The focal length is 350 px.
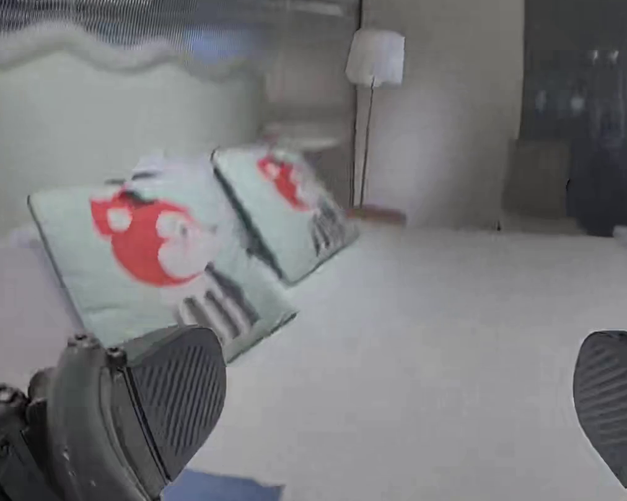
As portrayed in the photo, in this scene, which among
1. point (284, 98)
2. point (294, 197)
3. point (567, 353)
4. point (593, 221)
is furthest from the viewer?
point (593, 221)

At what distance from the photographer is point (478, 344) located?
63.7 centimetres

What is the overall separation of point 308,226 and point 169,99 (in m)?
0.607

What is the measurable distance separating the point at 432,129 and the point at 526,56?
3.264 feet

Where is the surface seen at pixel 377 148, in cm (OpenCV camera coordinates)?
(52.1, -84.4, 279.6)

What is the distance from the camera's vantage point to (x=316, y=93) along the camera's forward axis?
6.975ft

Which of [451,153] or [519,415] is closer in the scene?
[519,415]

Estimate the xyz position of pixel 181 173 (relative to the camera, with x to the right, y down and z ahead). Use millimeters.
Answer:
(-314, -164, 792)

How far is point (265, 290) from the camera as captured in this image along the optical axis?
0.732 meters

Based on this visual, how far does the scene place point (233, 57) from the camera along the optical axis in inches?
50.57

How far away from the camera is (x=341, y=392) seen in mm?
563

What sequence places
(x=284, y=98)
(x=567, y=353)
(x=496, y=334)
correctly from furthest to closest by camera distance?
(x=284, y=98)
(x=496, y=334)
(x=567, y=353)

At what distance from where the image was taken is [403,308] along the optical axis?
2.616 feet

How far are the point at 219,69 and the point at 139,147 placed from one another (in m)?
0.491

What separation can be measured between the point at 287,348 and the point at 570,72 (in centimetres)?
284.3

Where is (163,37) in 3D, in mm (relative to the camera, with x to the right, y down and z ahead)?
(-537, -648, 965)

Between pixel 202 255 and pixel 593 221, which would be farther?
pixel 593 221

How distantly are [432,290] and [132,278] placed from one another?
67.3cm

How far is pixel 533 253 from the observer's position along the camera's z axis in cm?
100.8

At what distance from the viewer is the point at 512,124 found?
231.5 centimetres

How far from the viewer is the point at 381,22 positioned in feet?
8.020

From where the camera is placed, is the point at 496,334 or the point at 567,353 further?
the point at 496,334

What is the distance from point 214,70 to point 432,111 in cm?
194.2
